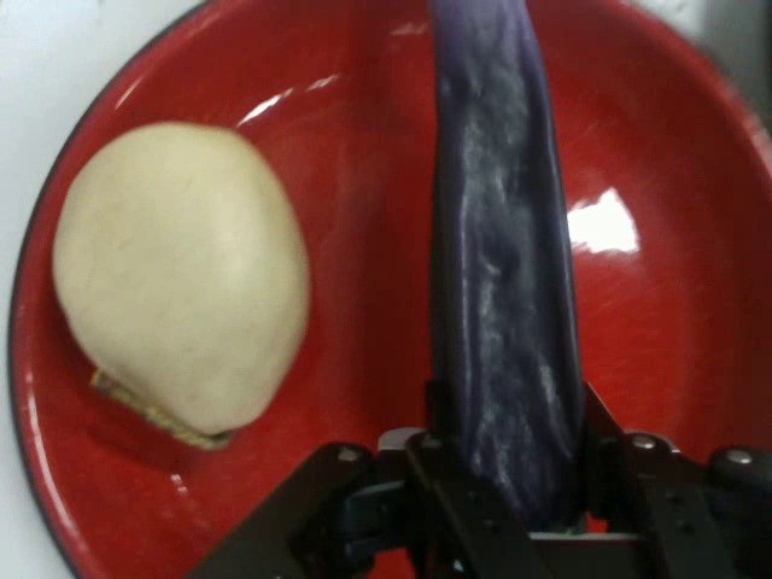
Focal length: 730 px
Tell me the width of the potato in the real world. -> Probably around 6.8 centimeters.
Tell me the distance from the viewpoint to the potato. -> About 19.0 centimeters.
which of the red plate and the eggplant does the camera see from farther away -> Probably the red plate.
